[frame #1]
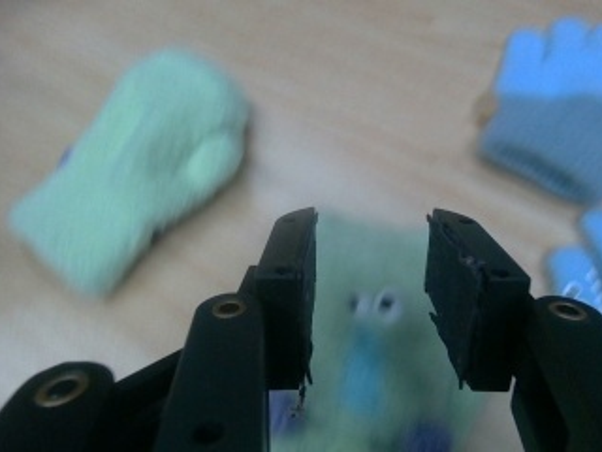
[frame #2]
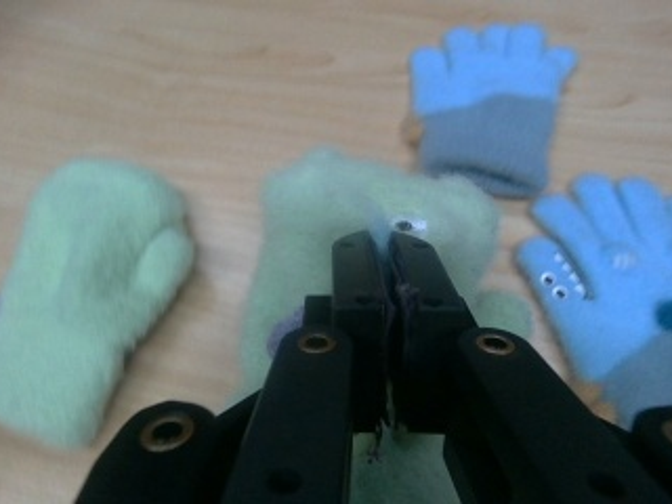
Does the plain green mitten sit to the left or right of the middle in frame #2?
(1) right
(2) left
(2) left
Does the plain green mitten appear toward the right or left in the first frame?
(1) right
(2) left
(2) left
